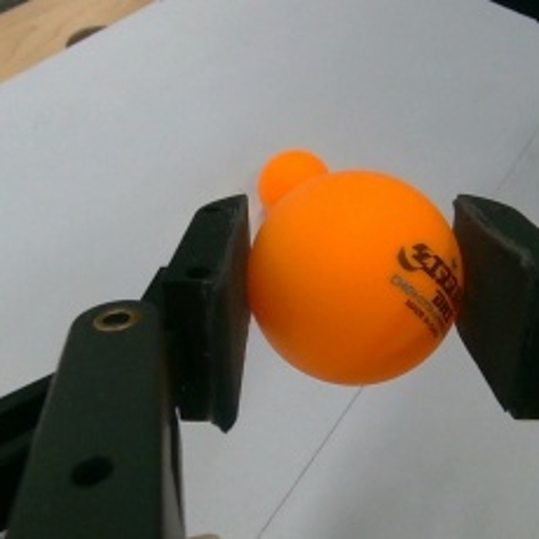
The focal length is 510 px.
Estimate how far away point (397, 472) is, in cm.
21.9
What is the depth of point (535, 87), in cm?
38.7
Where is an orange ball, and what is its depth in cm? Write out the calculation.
Pixel: (296, 165)
Endpoints: (257, 191), (315, 155)
Apparent size = √((315 - 257)² + (191 - 155)²) = 68 px
Real size ≈ 3.6 cm
Depth = focal length · real size / apparent size = 510 · 3.6 / 68 = 27.0 cm
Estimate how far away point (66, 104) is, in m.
0.326
